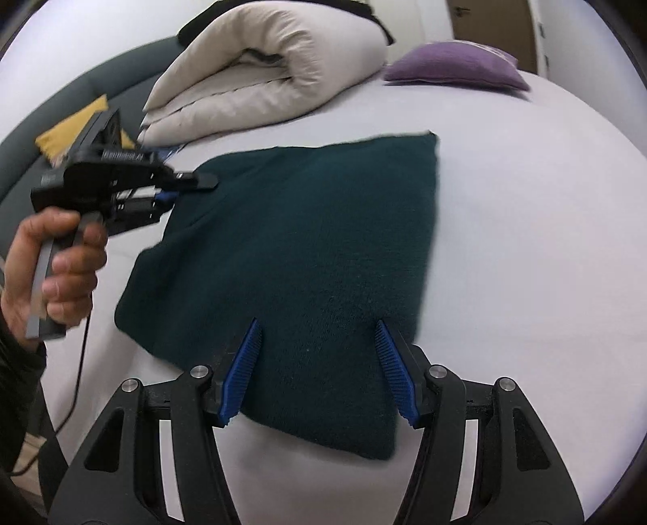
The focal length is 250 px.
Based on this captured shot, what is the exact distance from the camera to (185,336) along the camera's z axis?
0.484 ft

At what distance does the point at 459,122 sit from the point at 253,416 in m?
0.398

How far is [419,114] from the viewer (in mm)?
315

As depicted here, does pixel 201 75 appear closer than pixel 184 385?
No

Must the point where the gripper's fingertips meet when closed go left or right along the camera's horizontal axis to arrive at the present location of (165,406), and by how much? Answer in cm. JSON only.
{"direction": "left", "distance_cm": 5.0}

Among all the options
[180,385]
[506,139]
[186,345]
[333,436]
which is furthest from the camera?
[506,139]

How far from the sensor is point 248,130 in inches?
18.63

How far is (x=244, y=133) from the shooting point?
0.466 metres

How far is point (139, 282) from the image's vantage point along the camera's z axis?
6.97 inches

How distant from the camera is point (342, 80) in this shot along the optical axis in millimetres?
468

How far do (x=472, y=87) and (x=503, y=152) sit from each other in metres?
0.368

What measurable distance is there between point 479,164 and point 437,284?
15.9 cm

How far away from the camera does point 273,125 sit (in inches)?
17.41

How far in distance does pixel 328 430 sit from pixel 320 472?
25mm

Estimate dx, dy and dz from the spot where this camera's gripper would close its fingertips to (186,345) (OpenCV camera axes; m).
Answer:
(-0.088, 0.019, 0.016)

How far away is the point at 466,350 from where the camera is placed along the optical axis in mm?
110

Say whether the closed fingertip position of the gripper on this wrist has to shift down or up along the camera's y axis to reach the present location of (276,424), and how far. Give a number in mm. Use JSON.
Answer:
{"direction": "down", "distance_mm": 45}

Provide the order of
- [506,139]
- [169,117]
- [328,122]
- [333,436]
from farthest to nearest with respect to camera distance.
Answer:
[169,117] > [328,122] > [506,139] > [333,436]

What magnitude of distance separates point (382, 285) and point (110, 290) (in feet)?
1.093

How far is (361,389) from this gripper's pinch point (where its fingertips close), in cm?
3.9

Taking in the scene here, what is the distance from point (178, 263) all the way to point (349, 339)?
0.485 feet

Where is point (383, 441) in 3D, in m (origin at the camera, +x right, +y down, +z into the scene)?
(0.033, 0.087, 0.095)

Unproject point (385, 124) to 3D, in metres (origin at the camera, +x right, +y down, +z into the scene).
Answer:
(0.099, -0.196, 0.310)

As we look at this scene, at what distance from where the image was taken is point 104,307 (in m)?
0.229

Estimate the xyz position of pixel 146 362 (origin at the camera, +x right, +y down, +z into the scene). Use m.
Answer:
(-0.143, 0.085, 0.162)

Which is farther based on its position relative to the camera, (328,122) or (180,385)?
(328,122)

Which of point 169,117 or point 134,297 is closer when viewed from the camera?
point 134,297
